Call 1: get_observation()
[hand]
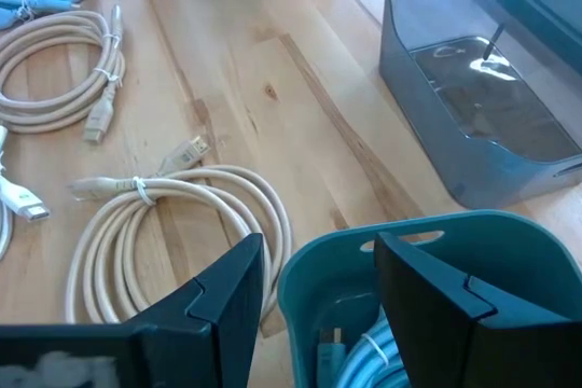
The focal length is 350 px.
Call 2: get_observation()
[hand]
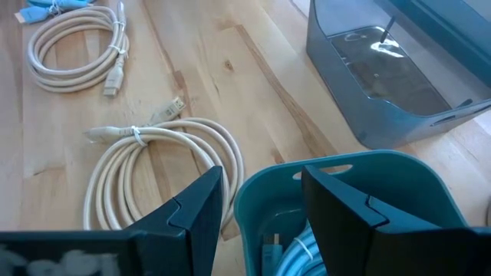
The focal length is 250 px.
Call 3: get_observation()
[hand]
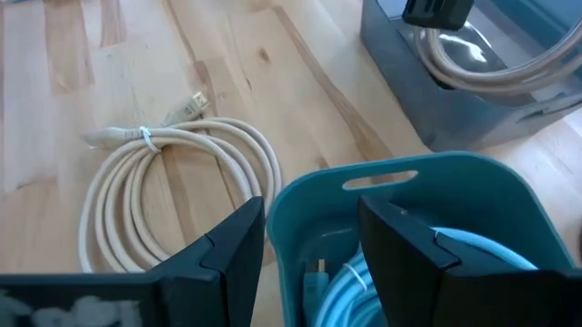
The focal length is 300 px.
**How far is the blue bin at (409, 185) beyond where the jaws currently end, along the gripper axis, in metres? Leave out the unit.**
0.082

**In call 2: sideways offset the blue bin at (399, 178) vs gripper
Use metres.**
0.111 to the right

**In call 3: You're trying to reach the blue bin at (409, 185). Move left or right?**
right

